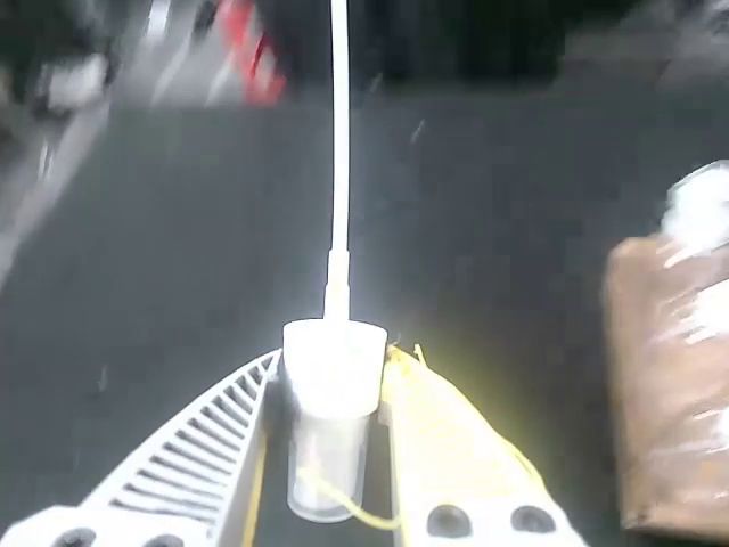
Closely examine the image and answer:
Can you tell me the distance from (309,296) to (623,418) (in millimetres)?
225

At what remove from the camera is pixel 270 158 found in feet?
1.641

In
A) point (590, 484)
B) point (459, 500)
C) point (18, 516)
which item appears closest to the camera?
point (459, 500)

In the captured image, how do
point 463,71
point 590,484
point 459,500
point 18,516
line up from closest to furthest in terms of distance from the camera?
point 459,500 → point 590,484 → point 18,516 → point 463,71

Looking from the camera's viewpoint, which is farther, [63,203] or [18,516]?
[63,203]

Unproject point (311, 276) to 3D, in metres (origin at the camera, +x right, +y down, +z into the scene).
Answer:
(-0.032, 0.006, 0.413)

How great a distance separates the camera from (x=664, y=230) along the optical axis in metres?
0.359

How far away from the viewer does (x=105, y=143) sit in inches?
22.88

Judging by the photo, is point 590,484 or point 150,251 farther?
point 150,251

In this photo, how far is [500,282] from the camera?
0.370 meters

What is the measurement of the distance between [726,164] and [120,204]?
20.58 inches

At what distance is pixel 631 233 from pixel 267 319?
10.73 inches

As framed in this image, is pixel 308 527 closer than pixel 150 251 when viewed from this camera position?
Yes

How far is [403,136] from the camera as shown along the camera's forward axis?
0.472 m

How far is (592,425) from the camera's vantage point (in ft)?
1.000

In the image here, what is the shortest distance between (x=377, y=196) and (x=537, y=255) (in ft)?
0.461

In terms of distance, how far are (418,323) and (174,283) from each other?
0.214 meters

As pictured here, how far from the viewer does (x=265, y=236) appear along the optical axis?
44.8 centimetres

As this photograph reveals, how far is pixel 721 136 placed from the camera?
0.390 m

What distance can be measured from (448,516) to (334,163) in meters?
0.422

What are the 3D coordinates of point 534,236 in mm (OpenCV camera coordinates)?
(135, -23, 383)

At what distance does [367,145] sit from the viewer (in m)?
0.478

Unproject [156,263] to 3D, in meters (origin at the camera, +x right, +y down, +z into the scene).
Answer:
(-0.173, -0.004, 0.462)
